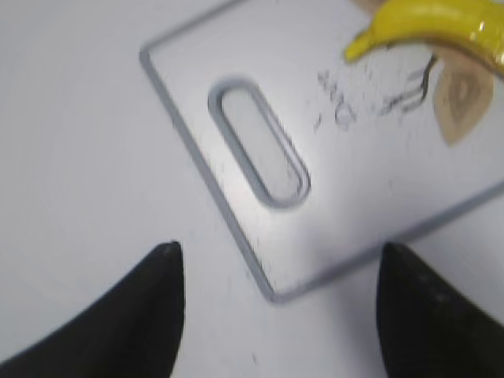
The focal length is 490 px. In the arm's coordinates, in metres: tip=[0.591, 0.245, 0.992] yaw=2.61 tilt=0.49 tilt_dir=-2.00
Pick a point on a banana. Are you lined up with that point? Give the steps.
Banana: at (479, 24)
Going straight down, the gripper lands at: (291, 238)
Gap right in the picture ≈ 0.116 m
Gap up in the picture ≈ 0.134 m
Picture right, in the arm's axes = (cos(yaw), sin(yaw)) = (cos(2.61), sin(2.61)) = (-0.862, 0.507)
Picture up, in the arm's axes = (-sin(yaw), cos(yaw)) = (-0.507, -0.862)
Move = gap right · picture right + gap up · picture up = 0.116 · (-0.862, 0.507) + 0.134 · (-0.507, -0.862) = (-0.168, -0.057) m
Goal = tip + move = (0.591, 0.245) + (-0.168, -0.057) = (0.423, 0.188) m
Distance to move = √((-0.168)² + (-0.057)²) = 0.177 m
Lined up (within 0.02 m)? 0.177 ≥ 0.02, so no
